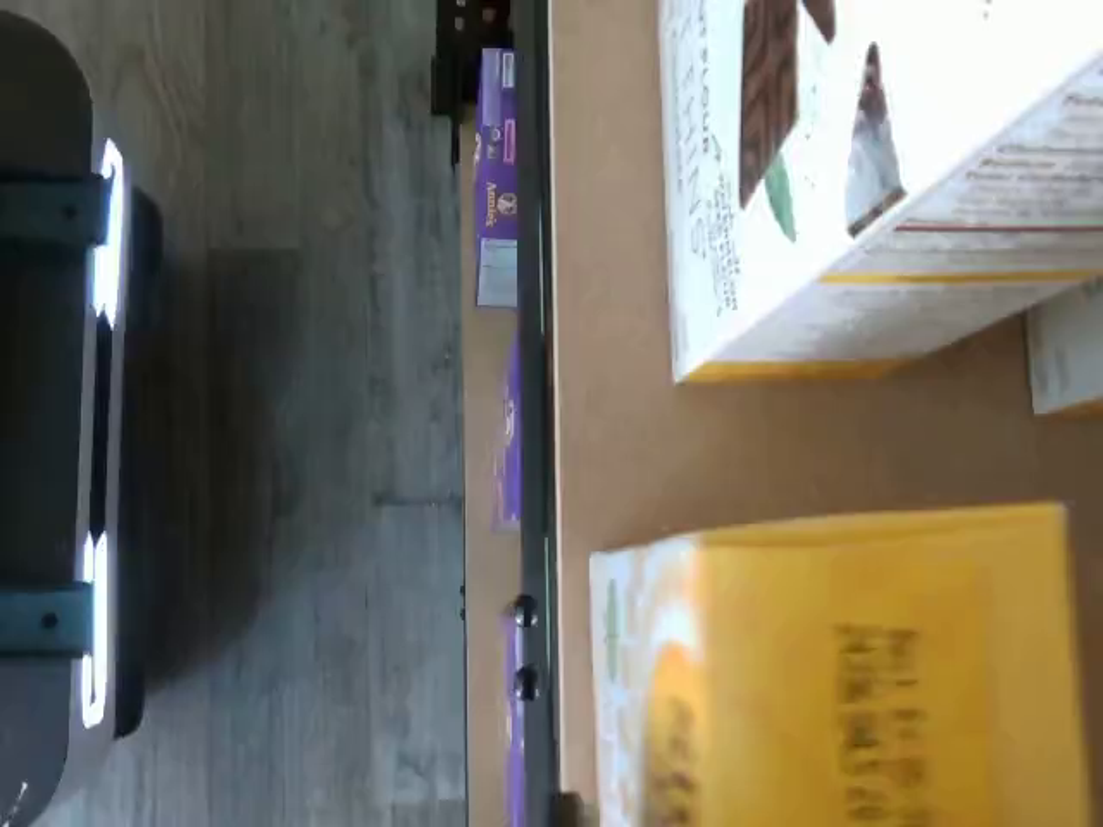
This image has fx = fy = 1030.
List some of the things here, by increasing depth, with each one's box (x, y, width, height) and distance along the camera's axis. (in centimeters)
- white box: [658, 0, 445, 381]; 14.6 cm
- purple box: [474, 48, 45, 260]; 74.3 cm
- purple box: [495, 339, 27, 190]; 75.5 cm

